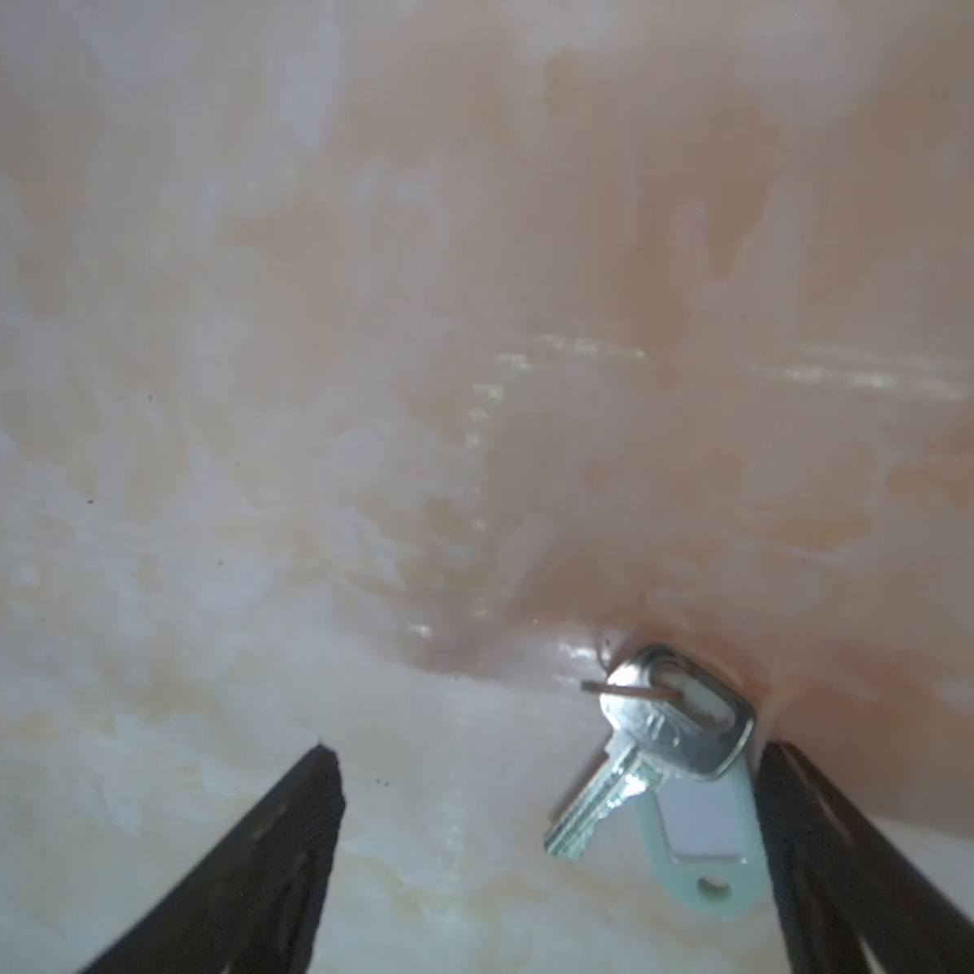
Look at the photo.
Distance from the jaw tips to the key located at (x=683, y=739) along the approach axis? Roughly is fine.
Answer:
7 millimetres
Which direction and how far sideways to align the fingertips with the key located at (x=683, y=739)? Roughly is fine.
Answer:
Right 26 millimetres
